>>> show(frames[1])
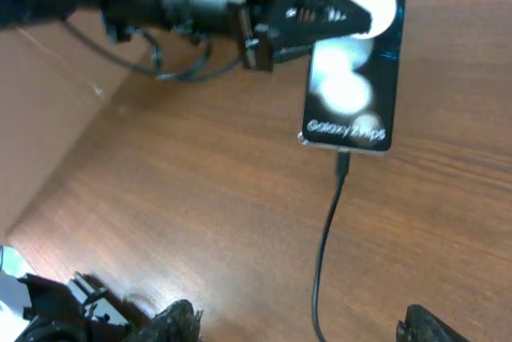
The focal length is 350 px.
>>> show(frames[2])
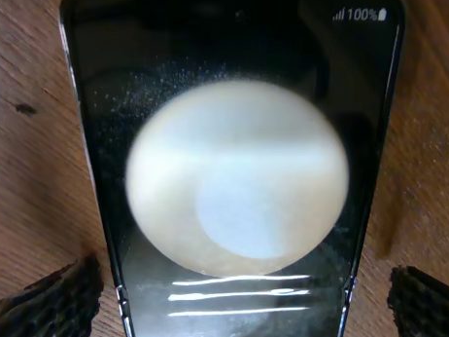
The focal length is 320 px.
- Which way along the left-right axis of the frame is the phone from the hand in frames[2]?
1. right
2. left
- 2. left
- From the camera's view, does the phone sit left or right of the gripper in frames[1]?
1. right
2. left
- 1. right
